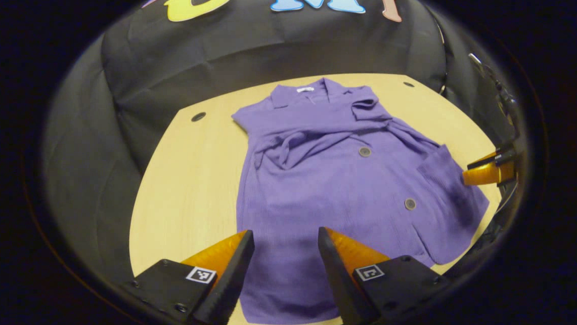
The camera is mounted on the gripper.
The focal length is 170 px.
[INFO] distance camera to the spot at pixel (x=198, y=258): 8 cm
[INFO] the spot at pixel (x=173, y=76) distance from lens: 49 cm
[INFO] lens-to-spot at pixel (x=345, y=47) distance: 49 cm
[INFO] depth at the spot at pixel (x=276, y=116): 38 cm
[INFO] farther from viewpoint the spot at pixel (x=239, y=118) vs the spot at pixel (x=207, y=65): the spot at pixel (x=207, y=65)
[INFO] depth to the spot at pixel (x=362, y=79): 56 cm
